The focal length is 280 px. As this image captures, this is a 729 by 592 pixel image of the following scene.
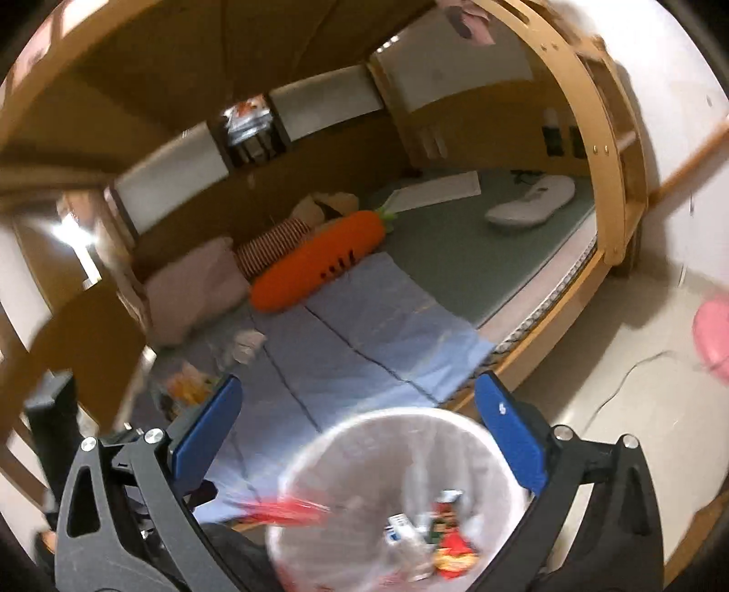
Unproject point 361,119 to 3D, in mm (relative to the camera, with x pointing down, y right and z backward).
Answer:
(-1167, 1, -1594)

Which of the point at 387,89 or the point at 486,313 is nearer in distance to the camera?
the point at 486,313

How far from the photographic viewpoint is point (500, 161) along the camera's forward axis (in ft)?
3.788

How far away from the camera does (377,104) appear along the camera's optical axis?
5.330 ft

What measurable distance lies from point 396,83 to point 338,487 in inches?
78.65

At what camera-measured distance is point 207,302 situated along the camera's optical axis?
103.3cm

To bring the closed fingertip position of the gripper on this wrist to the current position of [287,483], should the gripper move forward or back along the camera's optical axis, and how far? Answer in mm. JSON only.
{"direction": "forward", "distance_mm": 144}

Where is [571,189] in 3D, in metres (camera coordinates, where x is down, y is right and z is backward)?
(-0.355, 0.696, -0.684)

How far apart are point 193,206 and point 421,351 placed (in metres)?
1.529

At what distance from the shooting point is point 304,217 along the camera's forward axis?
1.335 meters

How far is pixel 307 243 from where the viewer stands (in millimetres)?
857

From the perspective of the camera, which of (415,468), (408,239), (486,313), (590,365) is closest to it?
(415,468)

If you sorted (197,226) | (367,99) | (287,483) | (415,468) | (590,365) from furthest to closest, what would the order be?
(367,99), (197,226), (590,365), (415,468), (287,483)

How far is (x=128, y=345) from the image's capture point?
0.919 metres

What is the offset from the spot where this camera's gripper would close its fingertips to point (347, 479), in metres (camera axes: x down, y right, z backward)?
(0.211, -0.019, -0.193)

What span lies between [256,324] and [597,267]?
98.6 centimetres

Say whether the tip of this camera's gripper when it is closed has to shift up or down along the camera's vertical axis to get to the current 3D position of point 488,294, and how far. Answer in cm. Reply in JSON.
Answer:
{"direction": "up", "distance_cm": 4.1}

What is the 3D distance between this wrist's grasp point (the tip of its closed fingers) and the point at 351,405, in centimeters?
35.4

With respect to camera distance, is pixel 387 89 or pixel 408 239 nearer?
pixel 408 239

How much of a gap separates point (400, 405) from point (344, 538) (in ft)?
0.764

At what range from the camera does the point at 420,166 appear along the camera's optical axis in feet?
5.742

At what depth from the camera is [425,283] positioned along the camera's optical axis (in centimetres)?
66.9

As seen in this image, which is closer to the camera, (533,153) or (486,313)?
(486,313)

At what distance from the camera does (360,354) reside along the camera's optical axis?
0.553 m

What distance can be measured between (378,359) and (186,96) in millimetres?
1371

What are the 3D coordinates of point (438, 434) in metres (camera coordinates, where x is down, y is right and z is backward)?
(0.161, 0.091, -0.293)

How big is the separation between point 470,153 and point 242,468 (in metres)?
1.621
